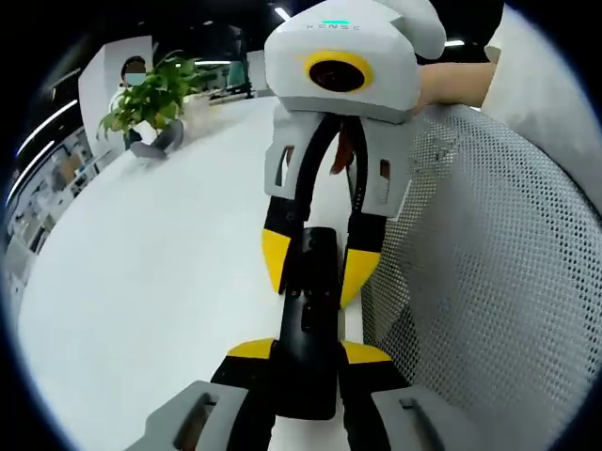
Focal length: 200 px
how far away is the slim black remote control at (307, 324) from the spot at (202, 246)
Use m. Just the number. 0.141
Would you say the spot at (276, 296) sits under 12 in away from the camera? Yes.
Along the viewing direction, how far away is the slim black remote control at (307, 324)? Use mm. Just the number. 121
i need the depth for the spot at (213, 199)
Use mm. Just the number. 244
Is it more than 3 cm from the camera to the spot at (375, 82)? Yes.
